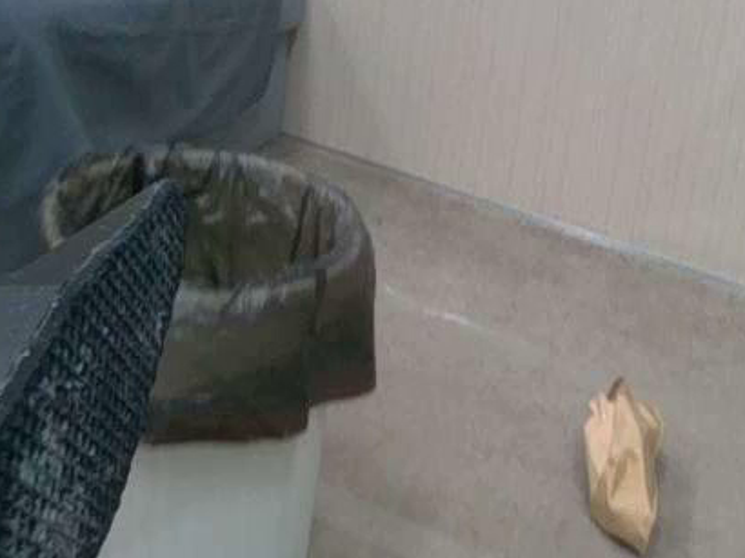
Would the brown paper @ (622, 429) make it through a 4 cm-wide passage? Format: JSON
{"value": false}
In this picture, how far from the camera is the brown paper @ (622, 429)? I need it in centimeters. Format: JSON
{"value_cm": 96.0}
